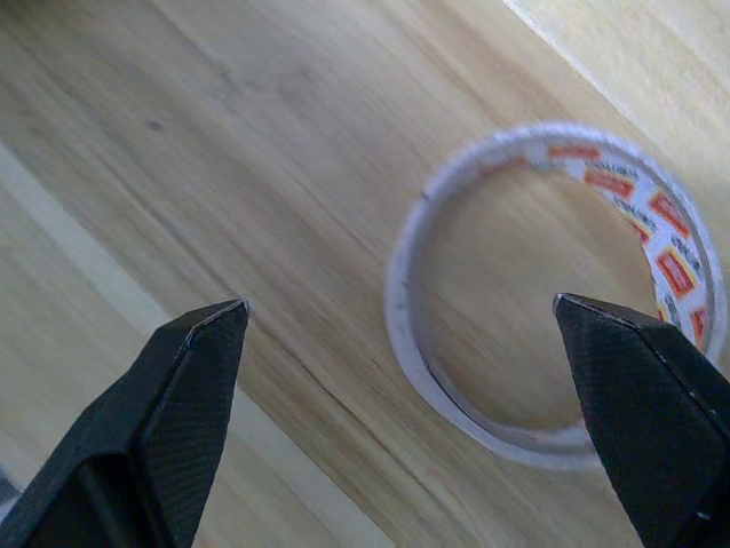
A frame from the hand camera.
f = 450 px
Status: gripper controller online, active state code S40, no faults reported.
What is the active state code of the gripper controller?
The active state code is S40.

Calculate the distance from the spot at pixel (x=342, y=413) to the tape near (x=679, y=265). Answer in millimetres.
104

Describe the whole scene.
A nearly used-up roll of tape lies flat on a light brown wood-grain surface, with red and white printing on the inside of its core. Two dark gripper fingers reach in from the lower left and lower right, and the right one overlaps part of the roll. Pale strips run diagonally across the surface.

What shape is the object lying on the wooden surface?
It is a round ring with a large open middle.

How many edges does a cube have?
A cube has 12 edges.

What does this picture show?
It shows a close view of a thin roll of tape on a wood-grain surface, with two black gripper fingers at the bottom of the frame.

What's the as-the-crow-flies distance from the spot at pixel (x=572, y=224) to the spot at pixel (x=235, y=340), in millimetres?
101

